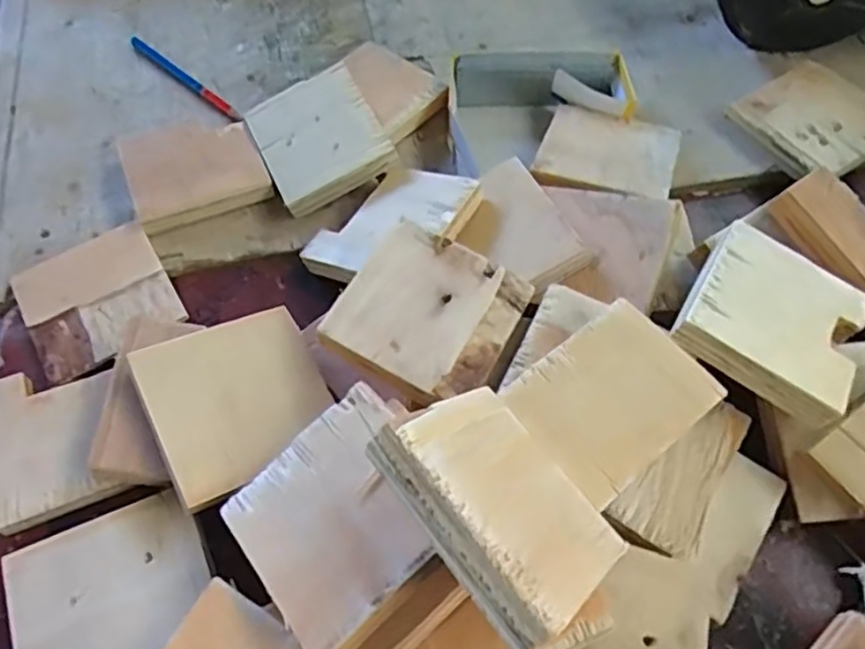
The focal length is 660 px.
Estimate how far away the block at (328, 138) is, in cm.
45.9
